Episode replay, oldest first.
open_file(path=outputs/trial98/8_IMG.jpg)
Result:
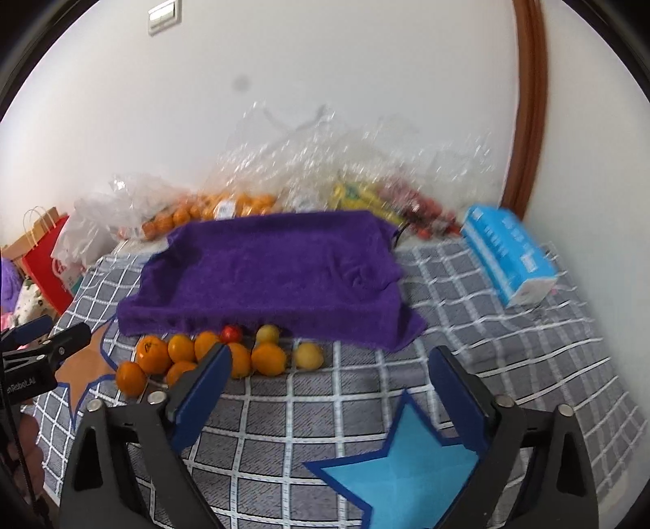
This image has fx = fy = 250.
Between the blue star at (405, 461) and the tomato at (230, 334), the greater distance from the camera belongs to the tomato.
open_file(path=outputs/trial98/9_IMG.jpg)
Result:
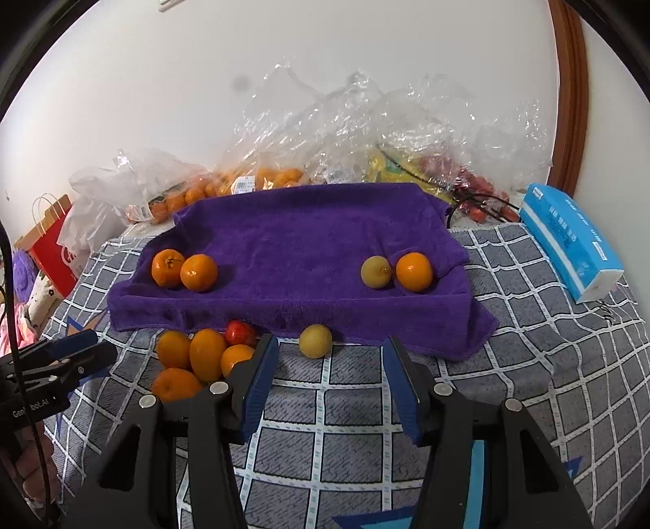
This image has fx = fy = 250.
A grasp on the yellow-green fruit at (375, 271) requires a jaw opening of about 2.8 cm.
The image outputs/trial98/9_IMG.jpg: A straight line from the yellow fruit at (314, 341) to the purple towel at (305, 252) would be 12.1 cm long.
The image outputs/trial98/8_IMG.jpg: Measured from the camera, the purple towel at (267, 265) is 34.8 cm away.
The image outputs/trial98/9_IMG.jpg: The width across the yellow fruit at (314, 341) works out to 2.5 cm.
